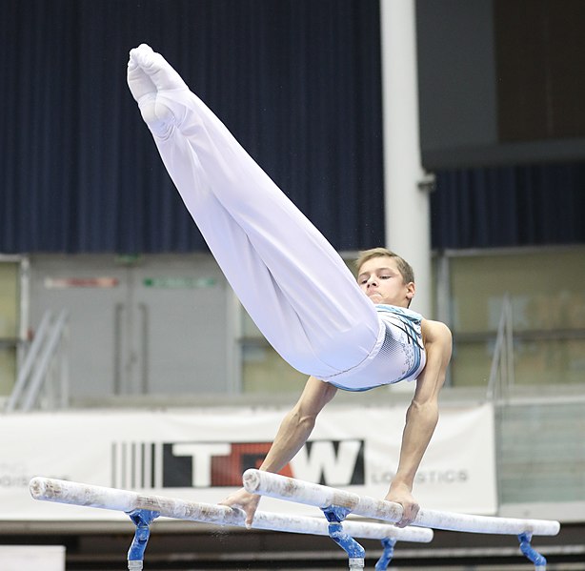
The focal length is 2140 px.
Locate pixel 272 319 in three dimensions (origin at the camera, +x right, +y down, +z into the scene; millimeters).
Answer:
(-82, 138, 8586)

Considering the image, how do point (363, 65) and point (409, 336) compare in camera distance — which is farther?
point (363, 65)

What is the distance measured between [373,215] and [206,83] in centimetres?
279

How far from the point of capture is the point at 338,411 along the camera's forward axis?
1711cm

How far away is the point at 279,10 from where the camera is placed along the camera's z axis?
27.8 meters

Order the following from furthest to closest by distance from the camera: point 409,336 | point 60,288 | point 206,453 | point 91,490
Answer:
point 60,288
point 206,453
point 409,336
point 91,490

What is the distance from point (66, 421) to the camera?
17.3 metres

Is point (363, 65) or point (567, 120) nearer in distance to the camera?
point (567, 120)

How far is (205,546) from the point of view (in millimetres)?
20641

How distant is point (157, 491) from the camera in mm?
17203

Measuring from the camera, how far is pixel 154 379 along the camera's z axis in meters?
26.6

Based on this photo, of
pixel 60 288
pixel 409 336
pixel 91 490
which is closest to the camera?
pixel 91 490

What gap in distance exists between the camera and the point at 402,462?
880cm

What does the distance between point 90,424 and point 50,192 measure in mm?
10057

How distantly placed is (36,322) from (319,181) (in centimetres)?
395

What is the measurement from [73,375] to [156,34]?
4564 mm

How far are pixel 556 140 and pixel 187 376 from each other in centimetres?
903

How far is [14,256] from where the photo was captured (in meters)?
26.8

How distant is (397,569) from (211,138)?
41.0 ft

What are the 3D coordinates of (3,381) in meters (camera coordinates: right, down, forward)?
(-3.52, 1.17, 26.05)

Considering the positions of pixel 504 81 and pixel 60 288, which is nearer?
pixel 504 81

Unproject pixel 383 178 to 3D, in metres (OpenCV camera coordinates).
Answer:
(1.12, -1.32, 26.37)

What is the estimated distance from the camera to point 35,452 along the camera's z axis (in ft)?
56.4
